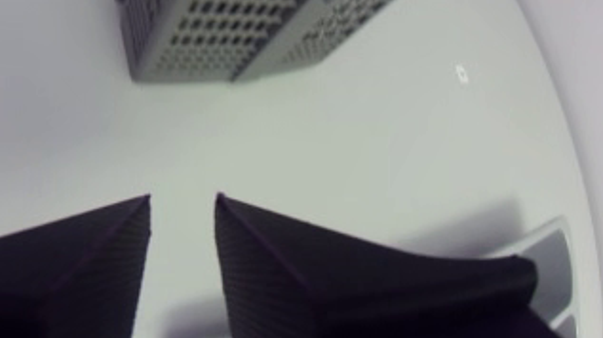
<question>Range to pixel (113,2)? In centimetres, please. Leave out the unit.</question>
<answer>24.6</answer>
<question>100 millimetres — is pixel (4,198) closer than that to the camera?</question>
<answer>Nope.</answer>
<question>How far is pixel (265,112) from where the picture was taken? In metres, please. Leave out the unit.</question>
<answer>0.284</answer>
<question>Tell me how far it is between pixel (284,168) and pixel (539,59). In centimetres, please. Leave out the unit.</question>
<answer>49.3</answer>
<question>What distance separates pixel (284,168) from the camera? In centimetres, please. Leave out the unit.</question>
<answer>28.0</answer>
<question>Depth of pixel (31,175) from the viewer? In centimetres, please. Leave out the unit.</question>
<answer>19.5</answer>
